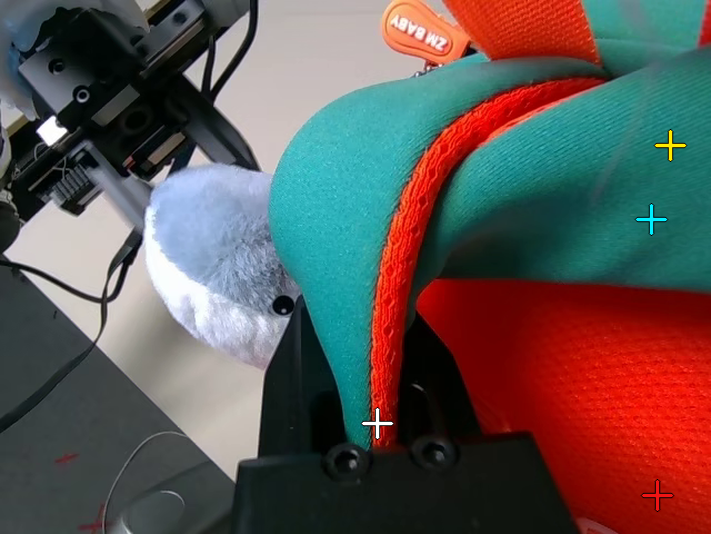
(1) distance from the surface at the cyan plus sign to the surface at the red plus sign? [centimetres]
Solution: 9.2 centimetres
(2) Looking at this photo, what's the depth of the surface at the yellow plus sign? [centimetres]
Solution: 6.5 centimetres
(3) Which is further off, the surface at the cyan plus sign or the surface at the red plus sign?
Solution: the surface at the red plus sign
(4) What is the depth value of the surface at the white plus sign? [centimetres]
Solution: 7.5 centimetres
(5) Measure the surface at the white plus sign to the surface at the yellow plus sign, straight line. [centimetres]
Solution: 6.3 centimetres
